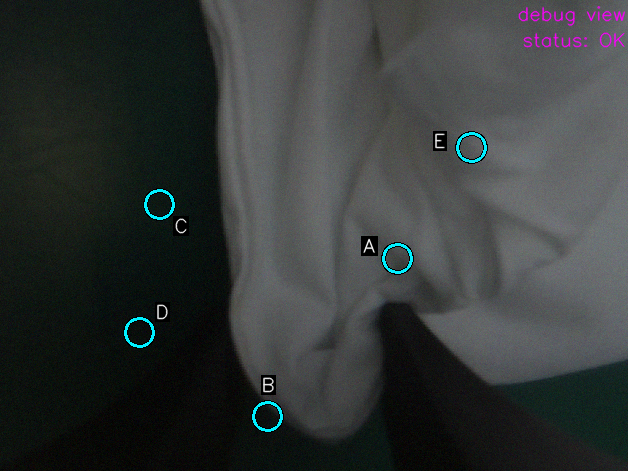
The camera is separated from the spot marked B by 4.9 inches.
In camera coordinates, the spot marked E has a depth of 3.8 inches.
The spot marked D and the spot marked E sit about 3.3 inches from each other.
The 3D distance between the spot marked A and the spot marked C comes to 2.1 inches.
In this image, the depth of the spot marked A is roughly 4.3 inches.
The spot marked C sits 4.1 inches from the camera.
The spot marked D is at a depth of 4.5 inches.
